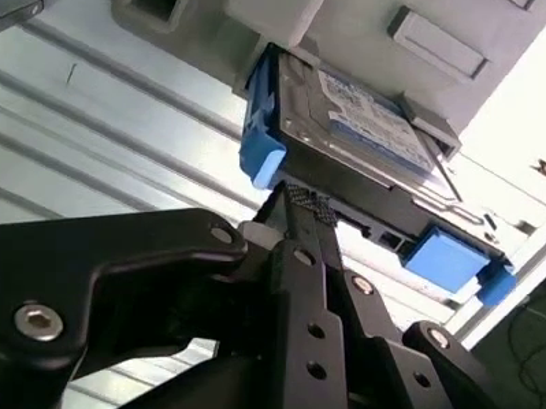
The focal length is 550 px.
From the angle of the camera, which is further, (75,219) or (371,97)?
(371,97)

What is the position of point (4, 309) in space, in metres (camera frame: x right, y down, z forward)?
(-0.035, 0.014, 0.068)

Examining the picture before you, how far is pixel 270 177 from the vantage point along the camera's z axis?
0.186 m

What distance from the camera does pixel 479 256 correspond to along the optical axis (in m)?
0.204

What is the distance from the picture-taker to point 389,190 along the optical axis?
7.73 inches

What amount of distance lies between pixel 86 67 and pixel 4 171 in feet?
0.320

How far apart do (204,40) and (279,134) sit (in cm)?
15.5

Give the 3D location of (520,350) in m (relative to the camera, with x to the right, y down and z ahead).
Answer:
(0.693, 0.410, 1.498)

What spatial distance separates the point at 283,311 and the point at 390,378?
0.021 metres

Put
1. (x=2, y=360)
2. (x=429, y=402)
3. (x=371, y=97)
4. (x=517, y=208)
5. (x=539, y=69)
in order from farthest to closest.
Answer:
(x=517, y=208), (x=539, y=69), (x=371, y=97), (x=429, y=402), (x=2, y=360)

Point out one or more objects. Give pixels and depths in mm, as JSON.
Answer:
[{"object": "disk", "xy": [355, 127], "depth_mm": 232}]

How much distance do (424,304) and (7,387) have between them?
390mm

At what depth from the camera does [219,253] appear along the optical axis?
0.359 ft

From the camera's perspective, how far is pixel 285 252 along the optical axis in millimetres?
120

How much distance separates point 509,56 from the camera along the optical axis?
1.048 ft

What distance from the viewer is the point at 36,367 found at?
0.064m

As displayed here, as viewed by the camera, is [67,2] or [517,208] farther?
[517,208]

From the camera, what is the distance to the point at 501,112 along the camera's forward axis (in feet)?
1.135
